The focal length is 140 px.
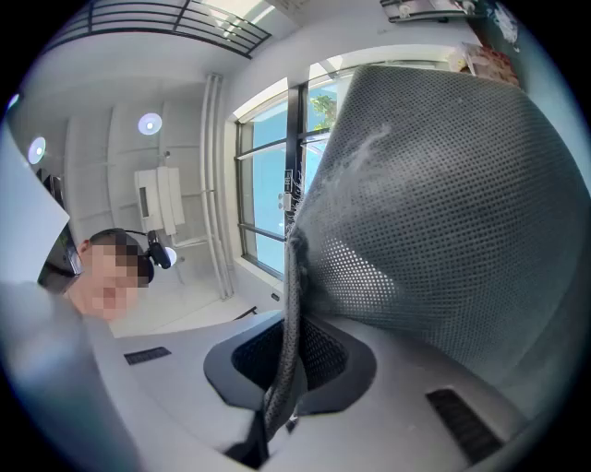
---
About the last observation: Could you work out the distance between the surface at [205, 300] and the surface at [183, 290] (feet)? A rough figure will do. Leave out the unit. 2
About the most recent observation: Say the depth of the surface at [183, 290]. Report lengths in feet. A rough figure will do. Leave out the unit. 9
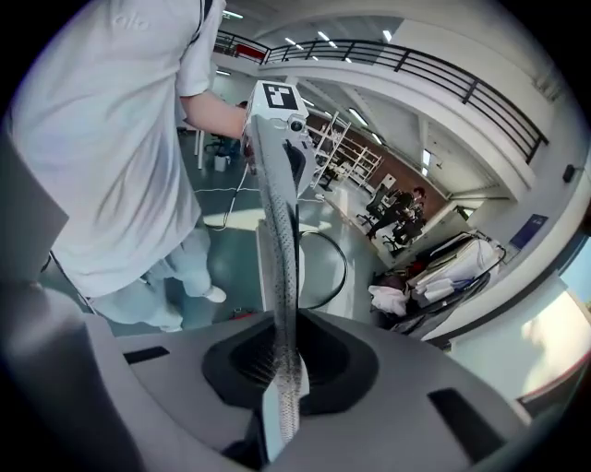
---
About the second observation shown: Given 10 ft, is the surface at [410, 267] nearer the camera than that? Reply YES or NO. YES
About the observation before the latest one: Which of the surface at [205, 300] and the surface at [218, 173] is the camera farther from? surface at [205, 300]
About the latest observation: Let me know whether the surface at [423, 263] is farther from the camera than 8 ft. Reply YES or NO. NO
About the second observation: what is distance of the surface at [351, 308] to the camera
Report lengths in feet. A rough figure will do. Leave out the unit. 4
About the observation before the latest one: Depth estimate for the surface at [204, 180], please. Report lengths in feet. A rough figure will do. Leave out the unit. 7
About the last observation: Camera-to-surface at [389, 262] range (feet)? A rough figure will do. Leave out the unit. 8
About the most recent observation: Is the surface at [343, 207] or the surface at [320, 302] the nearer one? surface at [320, 302]
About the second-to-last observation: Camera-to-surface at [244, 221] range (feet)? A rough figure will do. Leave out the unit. 10
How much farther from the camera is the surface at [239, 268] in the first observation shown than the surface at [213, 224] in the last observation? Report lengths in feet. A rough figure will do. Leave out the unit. 5
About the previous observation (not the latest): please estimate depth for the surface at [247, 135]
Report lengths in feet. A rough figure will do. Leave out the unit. 7
